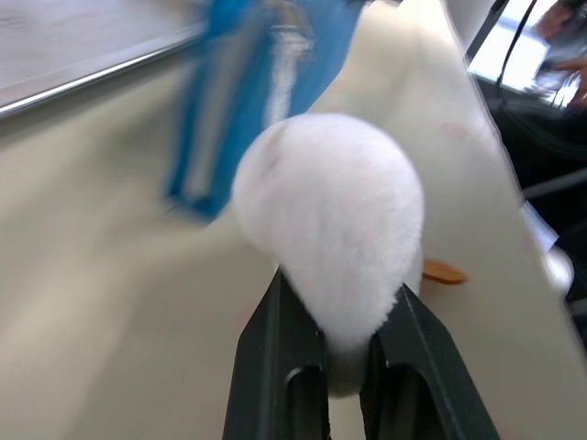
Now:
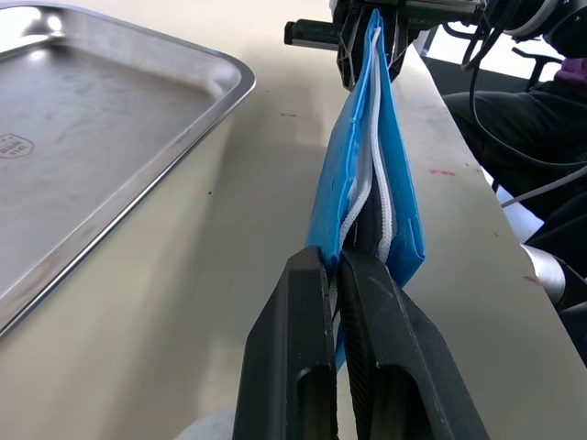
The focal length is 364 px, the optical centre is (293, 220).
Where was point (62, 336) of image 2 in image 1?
[33, 167]
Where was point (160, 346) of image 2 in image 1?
[129, 194]
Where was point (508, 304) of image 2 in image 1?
[511, 239]
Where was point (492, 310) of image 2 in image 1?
[492, 240]
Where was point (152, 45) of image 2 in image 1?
out of view
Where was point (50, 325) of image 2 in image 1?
[24, 156]
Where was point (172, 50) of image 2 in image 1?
out of view
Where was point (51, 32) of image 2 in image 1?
out of view
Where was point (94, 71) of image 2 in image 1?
out of view
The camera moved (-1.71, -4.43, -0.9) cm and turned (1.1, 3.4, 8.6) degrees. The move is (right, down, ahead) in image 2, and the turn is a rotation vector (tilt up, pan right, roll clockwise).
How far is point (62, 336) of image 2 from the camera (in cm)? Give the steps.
Match in image 1: (33, 167)
Lens distortion: small
With the camera's turn undone = (33, 167) rotated by (-1.1, -3.4, -8.6) degrees = (-5, 215)
Shift in y = 215 - 336 = -121 px
Pixels from centre = 215 - 220 = -5 px
Depth = (focal length · move down - pixels from centre · move ahead) / shift = (364 · (-4.43) - (-5) · (-0.9)) / (-121) = (-1612.52 - 4.5) / (-121) = -1617.02 / (-121) = 13.4 cm
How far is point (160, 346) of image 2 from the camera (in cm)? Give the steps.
Match in image 1: (129, 194)
Lens distortion: small
With the camera's turn undone = (129, 194) rotated by (-1.1, -3.4, -8.6) degrees = (101, 227)
Shift in y = 227 - 346 = -119 px
Pixels from centre = 227 - 220 = 7 px
Depth = (focal length · move down - pixels from centre · move ahead) / shift = (364 · (-4.43) - 7 · (-0.9)) / (-119) = (-1612.52 - (-6.3)) / (-119) = -1606.22 / (-119) = 13.5 cm
